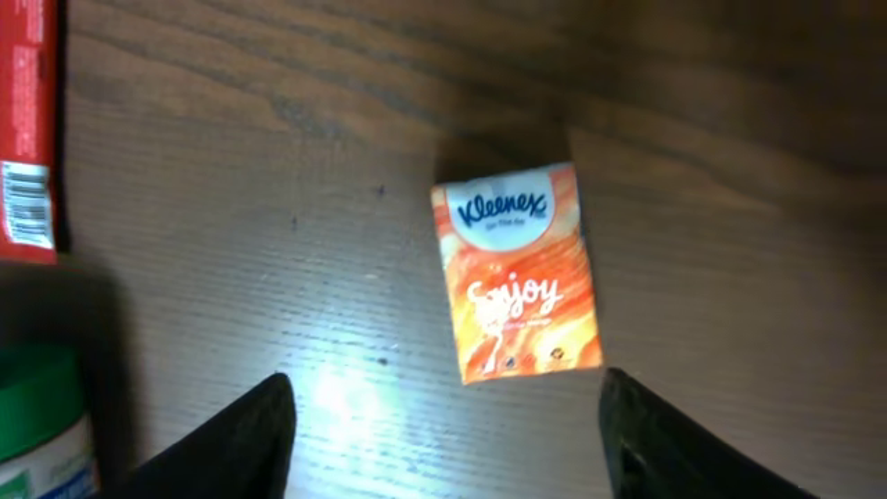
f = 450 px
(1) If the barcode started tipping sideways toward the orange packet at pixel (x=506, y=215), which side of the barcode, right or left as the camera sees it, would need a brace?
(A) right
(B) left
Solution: (A) right
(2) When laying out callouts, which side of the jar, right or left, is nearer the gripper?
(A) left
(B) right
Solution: (B) right
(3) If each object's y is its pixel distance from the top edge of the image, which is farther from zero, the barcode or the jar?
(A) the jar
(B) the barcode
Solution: (A) the jar
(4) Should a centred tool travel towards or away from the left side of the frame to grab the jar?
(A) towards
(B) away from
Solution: (A) towards
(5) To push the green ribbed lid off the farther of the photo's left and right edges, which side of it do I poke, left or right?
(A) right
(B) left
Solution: (B) left
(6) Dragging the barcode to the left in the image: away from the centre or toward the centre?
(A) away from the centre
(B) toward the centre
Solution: (A) away from the centre
